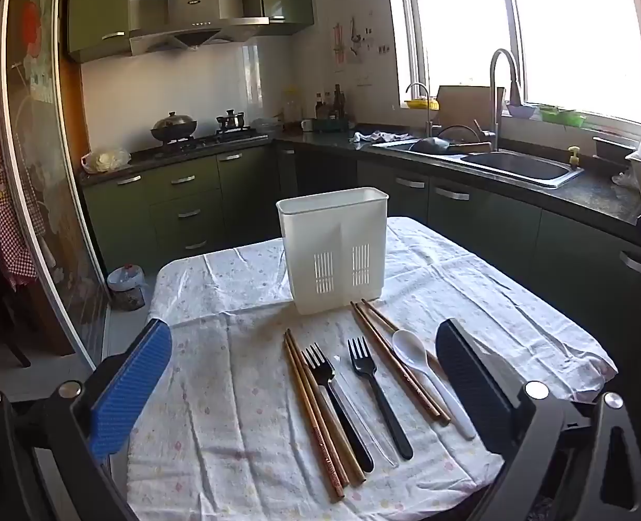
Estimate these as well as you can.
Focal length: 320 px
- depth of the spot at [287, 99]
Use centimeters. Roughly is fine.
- 240 cm.
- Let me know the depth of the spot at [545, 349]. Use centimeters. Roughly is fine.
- 34 cm.
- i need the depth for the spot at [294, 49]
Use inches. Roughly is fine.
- 89 in.
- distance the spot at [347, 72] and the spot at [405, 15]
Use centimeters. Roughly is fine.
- 60 cm.
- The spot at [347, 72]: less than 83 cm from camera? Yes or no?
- No.
